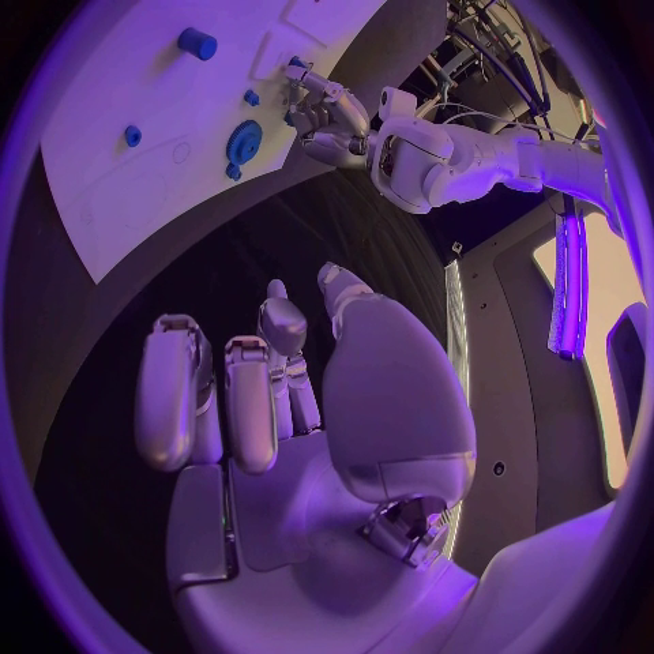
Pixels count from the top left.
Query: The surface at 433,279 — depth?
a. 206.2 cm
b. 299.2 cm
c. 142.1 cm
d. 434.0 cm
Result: a
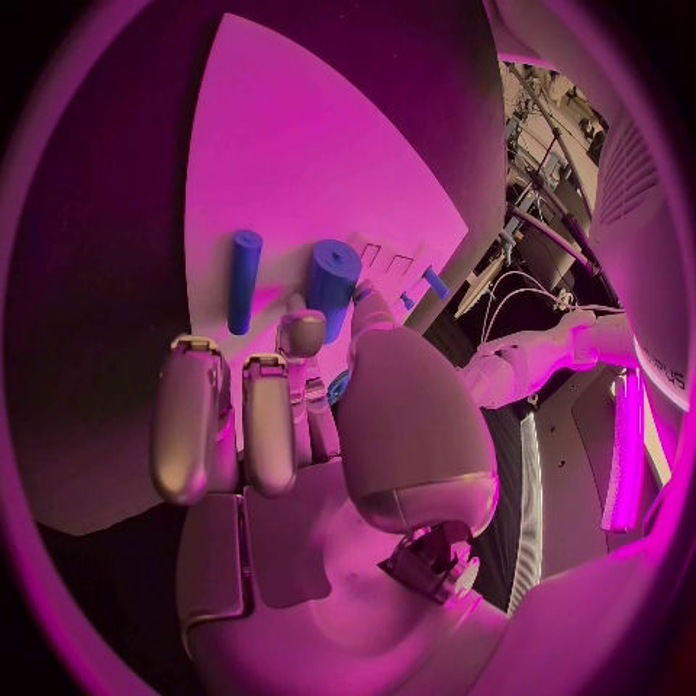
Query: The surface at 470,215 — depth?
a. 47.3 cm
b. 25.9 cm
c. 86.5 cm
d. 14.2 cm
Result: b
